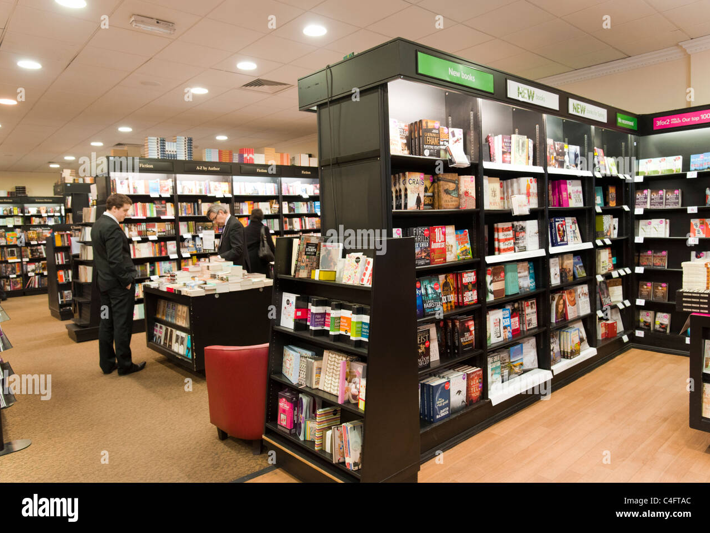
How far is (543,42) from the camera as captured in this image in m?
5.80

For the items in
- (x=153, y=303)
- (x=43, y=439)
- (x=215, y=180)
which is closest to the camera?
(x=43, y=439)

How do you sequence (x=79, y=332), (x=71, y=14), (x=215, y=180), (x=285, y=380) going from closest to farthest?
1. (x=285, y=380)
2. (x=71, y=14)
3. (x=79, y=332)
4. (x=215, y=180)

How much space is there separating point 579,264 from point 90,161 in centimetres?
1421

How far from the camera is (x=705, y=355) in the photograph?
3.30 meters

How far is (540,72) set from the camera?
7166mm

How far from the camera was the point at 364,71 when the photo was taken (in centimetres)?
305

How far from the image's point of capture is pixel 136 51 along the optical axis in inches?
221

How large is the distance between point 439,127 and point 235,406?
255 cm

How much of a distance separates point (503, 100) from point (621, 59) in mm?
4057

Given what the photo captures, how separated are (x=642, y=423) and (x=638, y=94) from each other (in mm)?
4915

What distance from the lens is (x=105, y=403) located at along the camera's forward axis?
4.44 metres

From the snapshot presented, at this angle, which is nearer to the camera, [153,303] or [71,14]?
[71,14]

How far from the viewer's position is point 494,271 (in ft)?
13.0

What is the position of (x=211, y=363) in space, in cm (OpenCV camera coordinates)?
(-108, 73, 346)

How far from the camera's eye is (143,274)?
300 inches

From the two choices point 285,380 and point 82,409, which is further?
point 82,409

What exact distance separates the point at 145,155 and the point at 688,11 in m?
7.71

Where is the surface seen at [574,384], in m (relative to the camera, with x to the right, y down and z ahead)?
(2.25, 1.21, 4.69)

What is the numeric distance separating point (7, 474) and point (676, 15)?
757 cm

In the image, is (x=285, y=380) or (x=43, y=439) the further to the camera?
(x=43, y=439)

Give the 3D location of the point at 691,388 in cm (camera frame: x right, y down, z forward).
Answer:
(244, 88, 331)

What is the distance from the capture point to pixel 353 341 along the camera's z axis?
2699 millimetres
